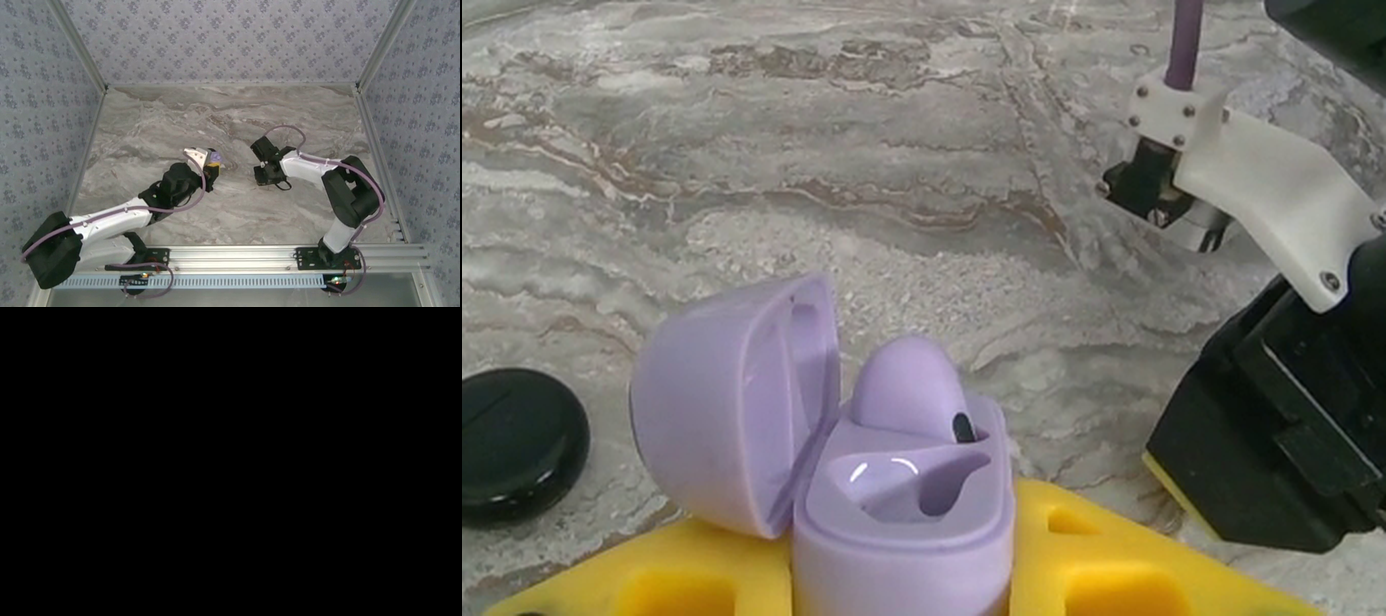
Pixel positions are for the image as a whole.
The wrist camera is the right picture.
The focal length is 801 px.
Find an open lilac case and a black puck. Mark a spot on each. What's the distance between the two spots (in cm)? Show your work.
Open lilac case: at (899, 560), depth ≈ 5.9 cm
Black puck: at (497, 447), depth ≈ 22.8 cm
Difference across the image ≈ 11.7 cm
Depth difference = 22.8 - 5.9 = 16.9 cm
Distance = sqrt(difference across the image^2 + depth difference^2) = sqrt(11.7^2 + 16.9^2) = 20.6 cm
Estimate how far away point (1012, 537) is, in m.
0.065
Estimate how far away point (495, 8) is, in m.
0.395
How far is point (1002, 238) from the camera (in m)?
0.353
